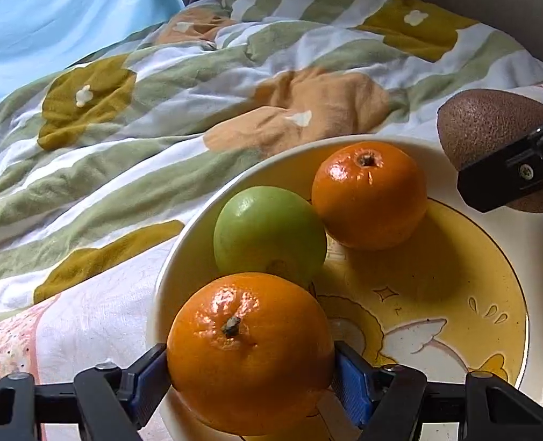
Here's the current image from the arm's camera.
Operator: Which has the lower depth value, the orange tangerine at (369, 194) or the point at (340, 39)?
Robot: orange tangerine at (369, 194)
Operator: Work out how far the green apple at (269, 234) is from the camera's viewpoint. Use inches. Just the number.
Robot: 6.9
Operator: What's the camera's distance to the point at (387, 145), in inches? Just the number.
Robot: 7.8
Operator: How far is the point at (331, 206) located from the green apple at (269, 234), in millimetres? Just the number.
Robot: 35
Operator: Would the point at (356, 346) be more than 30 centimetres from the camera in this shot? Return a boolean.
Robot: false
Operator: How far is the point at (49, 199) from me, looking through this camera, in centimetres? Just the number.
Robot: 61.4
